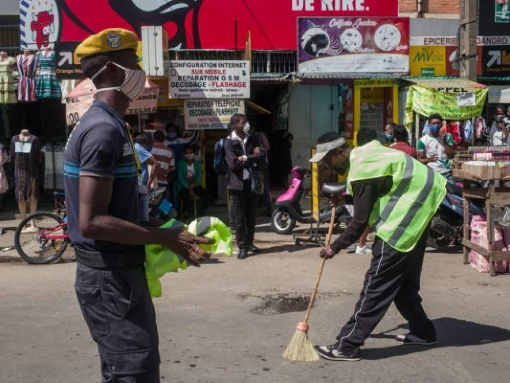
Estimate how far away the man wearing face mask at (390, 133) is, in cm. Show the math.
Opposite edges: (391, 122), (388, 145)
Physical size: about 39.5 cm
Size in pixels = sqrt((391 - 388)^2 + (145 - 122)^2) = 23 px
Focal length: about 720 px
Depth = focal length * physical size / size in pixels = 720 * 39.5 / 23 = 1236.5 cm
